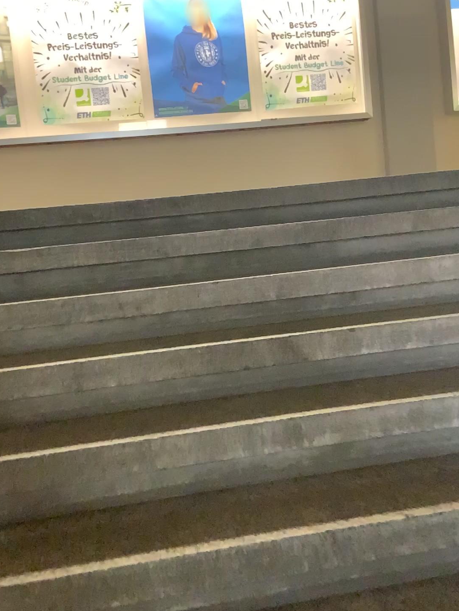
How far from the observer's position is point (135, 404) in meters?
1.91

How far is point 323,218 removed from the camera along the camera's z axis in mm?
2655

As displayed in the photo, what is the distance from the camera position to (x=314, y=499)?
1555 mm

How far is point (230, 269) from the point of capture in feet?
7.90

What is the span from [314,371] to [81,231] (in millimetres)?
1161

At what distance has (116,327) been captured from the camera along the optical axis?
2.14 metres

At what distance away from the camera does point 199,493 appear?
5.44 feet

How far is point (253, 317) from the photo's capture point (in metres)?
2.20

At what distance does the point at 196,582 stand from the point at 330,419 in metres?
0.53

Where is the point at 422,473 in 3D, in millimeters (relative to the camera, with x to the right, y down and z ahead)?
(469, 410, 1648)

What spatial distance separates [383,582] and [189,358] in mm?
789

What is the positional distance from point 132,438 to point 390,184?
1.71m

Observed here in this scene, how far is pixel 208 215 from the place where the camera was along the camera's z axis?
2.72 m

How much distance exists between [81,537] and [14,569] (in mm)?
164

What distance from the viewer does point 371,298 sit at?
2258 millimetres

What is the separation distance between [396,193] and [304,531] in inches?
68.4

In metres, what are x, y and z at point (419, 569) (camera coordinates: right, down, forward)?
(0.41, 0.57, 1.47)

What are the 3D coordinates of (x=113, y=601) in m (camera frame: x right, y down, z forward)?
(-0.23, 0.60, 1.37)
